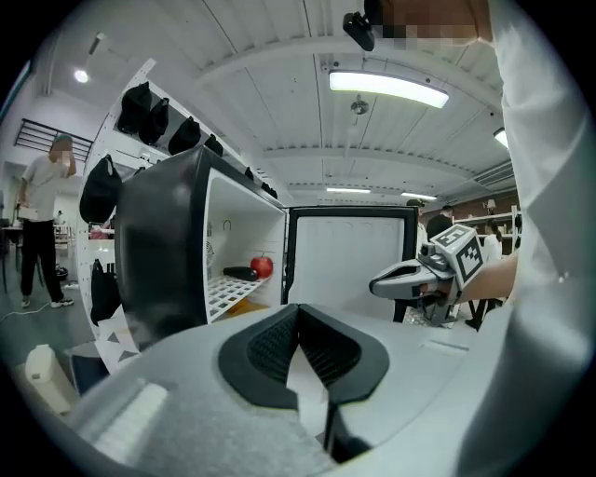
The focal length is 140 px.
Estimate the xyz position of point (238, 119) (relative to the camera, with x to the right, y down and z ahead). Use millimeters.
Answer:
(-923, -1855, 1762)

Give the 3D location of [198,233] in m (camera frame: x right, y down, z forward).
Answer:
(-0.117, -0.003, 0.148)

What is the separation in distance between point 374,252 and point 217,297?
1.451 ft

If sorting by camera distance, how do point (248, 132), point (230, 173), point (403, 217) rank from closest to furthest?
point (230, 173) < point (403, 217) < point (248, 132)

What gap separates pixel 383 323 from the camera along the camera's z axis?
61 mm

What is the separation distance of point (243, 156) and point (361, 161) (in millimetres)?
2558

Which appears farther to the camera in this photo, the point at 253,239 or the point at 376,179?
the point at 376,179

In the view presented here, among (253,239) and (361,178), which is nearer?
(253,239)

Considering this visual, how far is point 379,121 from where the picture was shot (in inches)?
63.60

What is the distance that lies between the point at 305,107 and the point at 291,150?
1.143m

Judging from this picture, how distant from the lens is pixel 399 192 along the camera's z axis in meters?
3.913

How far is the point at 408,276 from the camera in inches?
7.43

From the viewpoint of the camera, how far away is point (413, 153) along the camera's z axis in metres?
2.162

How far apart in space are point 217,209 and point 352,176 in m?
4.159

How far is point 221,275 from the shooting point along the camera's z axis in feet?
1.490

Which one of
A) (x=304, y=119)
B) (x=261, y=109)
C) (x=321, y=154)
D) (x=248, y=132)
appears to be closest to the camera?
(x=261, y=109)

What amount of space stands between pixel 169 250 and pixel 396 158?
3.548 metres

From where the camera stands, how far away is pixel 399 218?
34.9 centimetres

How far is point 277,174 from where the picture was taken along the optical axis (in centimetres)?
375.4

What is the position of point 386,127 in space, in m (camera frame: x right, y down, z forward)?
(1.446, -1.760, 1.696)

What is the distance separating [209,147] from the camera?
0.775 metres

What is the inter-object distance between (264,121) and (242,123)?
361 mm

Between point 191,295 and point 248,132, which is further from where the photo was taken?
point 248,132
